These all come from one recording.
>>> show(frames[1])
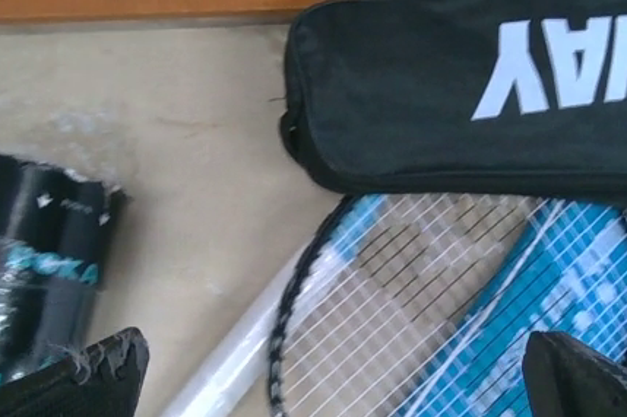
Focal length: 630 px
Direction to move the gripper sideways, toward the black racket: right.
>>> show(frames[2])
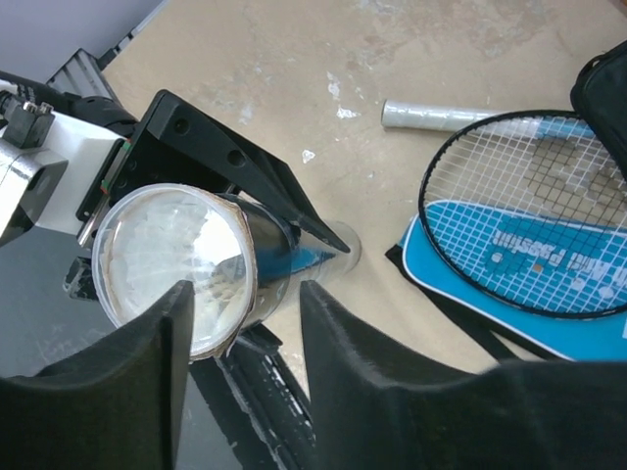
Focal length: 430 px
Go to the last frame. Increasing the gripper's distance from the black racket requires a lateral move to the left.
